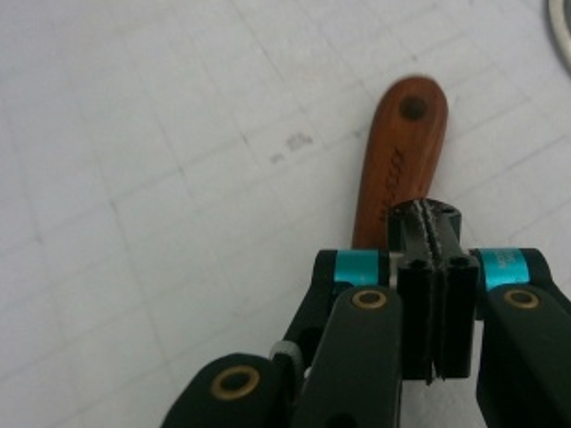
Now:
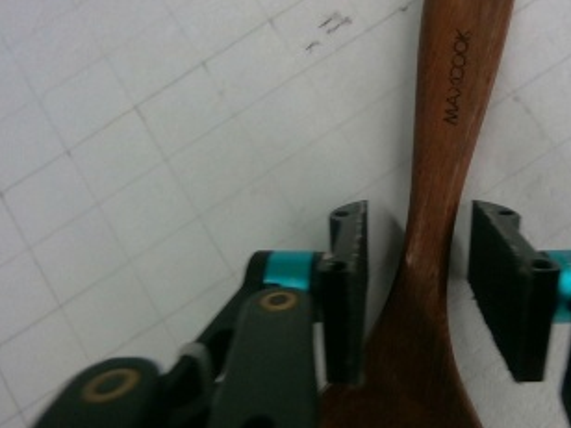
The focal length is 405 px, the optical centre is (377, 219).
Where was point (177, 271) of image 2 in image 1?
[111, 357]
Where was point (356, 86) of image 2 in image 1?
[311, 192]
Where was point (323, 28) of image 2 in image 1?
[288, 145]
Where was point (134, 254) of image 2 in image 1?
[72, 338]
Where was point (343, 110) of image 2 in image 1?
[297, 211]
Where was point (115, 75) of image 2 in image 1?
[102, 174]
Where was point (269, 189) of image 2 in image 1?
[218, 279]
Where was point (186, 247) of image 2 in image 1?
[126, 332]
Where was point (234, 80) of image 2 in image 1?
[204, 183]
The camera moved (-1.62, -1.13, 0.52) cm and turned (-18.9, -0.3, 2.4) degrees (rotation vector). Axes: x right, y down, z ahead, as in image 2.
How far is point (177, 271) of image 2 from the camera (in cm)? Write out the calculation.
Match in image 1: (111, 357)
Lens distortion: small
Corrected for the turn = (111, 357) rotated by (18.9, 0.3, -2.4) degrees = (132, 228)
Shift in x = 132 - 177 = -45 px
Pixels from centre = 132 - 377 = -245 px
Depth = (focal length * move right - pixels from centre * move ahead) / shift = (405 * (-1.62) - (-245) * 0.52) / (-45) = (-656.1 - (-127.4)) / (-45) = -528.7 / (-45) = 11.7 cm
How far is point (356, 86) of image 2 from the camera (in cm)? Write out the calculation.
Match in image 1: (311, 192)
Lens distortion: small
Corrected for the turn = (311, 192) rotated by (18.9, 0.3, -2.4) degrees = (304, 53)
Shift in x = 304 - 356 = -52 px
Pixels from centre = 304 - 377 = -73 px
Depth = (focal length * move right - pixels from centre * move ahead) / shift = (405 * (-1.62) - (-73) * 0.52) / (-52) = (-656.1 - (-37.96)) / (-52) = -618.14 / (-52) = 11.9 cm
